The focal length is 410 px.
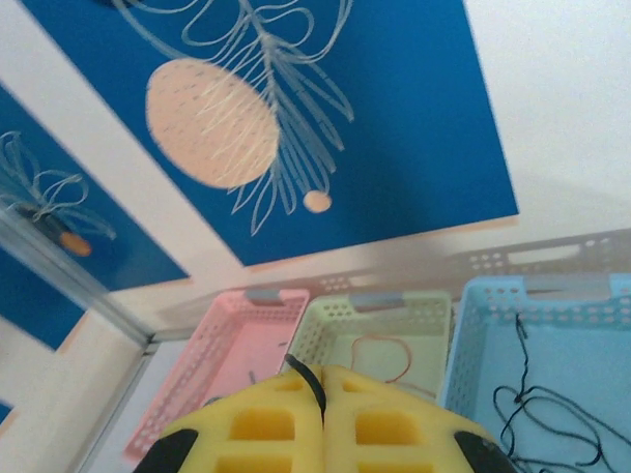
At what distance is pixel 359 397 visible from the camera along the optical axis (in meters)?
0.07

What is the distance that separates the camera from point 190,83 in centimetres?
45.4

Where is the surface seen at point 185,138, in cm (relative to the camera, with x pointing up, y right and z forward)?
(12.3, -16.2, 51.0)

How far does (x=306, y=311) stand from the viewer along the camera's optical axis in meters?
0.58

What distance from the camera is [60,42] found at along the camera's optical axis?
1.508 feet

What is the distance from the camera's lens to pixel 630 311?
1.367 feet

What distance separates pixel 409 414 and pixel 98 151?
0.61m

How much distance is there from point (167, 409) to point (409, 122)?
53.9 centimetres

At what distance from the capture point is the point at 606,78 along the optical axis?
347 mm

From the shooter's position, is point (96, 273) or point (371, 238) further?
point (96, 273)

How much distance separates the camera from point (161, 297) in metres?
0.81

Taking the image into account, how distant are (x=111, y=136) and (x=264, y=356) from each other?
40.3 centimetres

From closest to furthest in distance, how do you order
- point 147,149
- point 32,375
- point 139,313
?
point 147,149, point 32,375, point 139,313

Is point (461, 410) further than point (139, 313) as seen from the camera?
No

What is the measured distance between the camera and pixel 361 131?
0.44 metres

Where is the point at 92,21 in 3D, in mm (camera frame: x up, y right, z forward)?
(229, -236, 432)

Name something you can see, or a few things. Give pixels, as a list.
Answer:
- black strand (309, 380)

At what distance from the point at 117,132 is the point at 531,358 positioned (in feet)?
1.91
